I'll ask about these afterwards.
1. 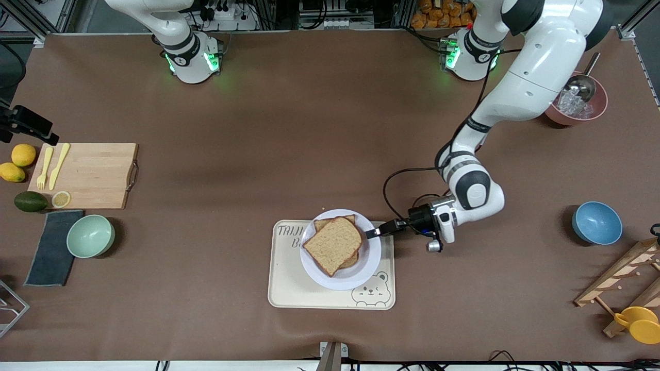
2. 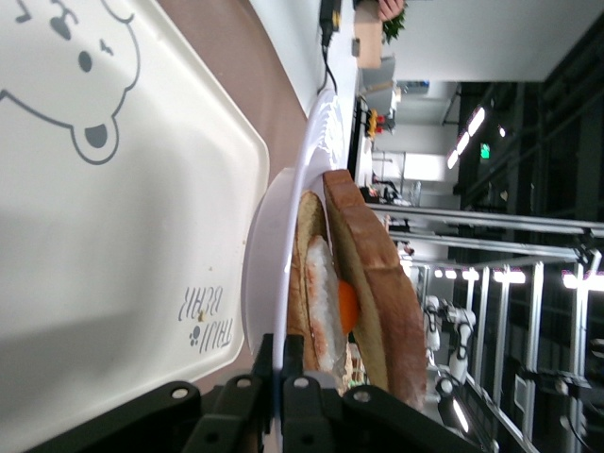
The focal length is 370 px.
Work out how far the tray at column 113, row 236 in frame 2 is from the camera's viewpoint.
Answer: 23.0 centimeters.
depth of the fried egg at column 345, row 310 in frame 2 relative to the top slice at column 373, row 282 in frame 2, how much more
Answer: 2.6 centimeters.
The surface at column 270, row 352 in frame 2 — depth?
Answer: 14.3 centimeters.
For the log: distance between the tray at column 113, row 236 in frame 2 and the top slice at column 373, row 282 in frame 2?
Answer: 16.6 centimeters.
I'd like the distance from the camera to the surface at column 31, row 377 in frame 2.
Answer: 18.3 centimeters.
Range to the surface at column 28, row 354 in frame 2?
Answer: 18.0 centimeters.
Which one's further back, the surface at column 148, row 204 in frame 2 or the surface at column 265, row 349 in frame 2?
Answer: The surface at column 148, row 204 in frame 2.
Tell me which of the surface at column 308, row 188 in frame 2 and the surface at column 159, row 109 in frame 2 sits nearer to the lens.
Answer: The surface at column 308, row 188 in frame 2.
